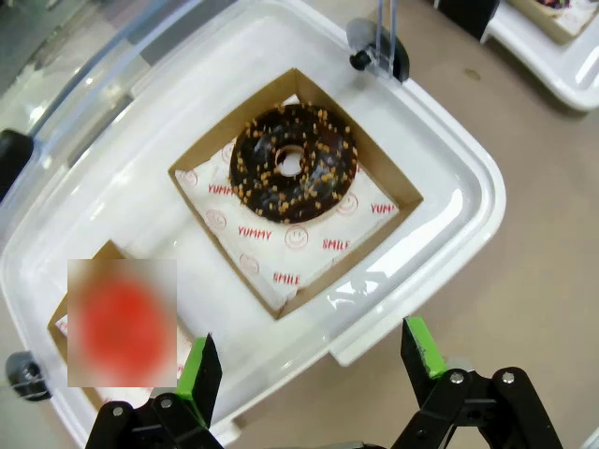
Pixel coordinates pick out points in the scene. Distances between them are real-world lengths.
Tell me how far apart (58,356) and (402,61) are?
397 mm

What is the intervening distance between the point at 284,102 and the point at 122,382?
0.27m

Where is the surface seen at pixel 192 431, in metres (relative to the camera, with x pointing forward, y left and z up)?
(0.082, 0.031, -0.058)

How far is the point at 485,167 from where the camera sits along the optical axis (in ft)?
0.71

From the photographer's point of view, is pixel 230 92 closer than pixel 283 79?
No

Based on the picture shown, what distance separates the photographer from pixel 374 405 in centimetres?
23.5

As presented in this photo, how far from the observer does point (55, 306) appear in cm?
28.5

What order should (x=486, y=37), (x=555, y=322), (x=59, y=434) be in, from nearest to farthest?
1. (x=555, y=322)
2. (x=486, y=37)
3. (x=59, y=434)

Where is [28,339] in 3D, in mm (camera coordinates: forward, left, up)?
(266, 289, -117)

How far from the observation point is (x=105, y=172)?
294mm

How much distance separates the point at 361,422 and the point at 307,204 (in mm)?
175

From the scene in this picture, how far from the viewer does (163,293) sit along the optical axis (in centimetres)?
25.2

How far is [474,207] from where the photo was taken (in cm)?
22.4

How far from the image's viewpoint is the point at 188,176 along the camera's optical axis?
267 millimetres

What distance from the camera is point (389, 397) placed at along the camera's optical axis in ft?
0.77

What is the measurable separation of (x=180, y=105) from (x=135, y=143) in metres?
0.06
